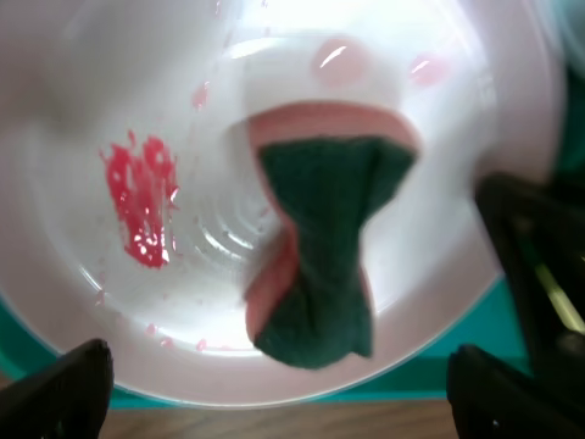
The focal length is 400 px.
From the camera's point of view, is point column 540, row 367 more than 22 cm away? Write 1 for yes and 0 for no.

0

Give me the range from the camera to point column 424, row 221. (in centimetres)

16.4 cm.

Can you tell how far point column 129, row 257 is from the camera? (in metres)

0.144 m.

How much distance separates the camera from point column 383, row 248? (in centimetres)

16.6 cm.

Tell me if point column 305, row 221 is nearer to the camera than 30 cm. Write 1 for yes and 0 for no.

1

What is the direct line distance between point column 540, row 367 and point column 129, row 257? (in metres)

0.147 m.

